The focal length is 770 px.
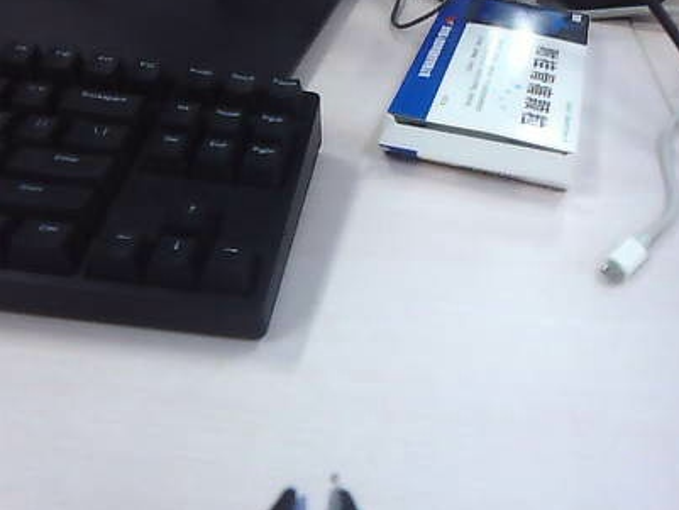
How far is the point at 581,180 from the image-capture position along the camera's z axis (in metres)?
0.386

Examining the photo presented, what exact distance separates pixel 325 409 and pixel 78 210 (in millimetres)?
116

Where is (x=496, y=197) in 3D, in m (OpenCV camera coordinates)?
(0.077, -0.028, 0.370)

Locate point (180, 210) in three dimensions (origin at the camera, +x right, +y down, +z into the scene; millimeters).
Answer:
(-60, -17, 295)

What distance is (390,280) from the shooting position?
32.0 cm

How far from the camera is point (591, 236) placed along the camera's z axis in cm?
35.1

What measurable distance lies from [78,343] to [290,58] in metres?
0.233

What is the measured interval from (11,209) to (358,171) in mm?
158

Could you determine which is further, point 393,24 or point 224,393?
point 393,24

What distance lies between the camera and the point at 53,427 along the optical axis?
25.7 cm

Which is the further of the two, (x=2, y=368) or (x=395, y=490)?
(x=2, y=368)

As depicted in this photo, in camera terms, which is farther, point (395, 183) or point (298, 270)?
point (395, 183)

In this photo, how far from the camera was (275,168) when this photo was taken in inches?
12.34

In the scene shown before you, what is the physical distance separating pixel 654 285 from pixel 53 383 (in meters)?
0.241

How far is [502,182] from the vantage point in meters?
0.381

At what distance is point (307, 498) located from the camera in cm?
24.2

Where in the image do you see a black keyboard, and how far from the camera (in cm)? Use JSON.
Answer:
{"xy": [58, 175], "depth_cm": 30.2}

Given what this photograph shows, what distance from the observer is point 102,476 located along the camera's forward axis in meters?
0.245
